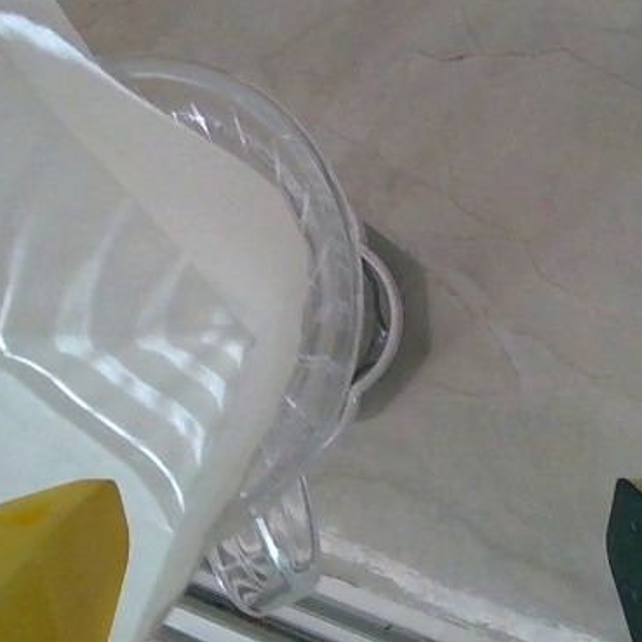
Relative to the gripper, the filter at pixel column 20, row 289 is on the left.
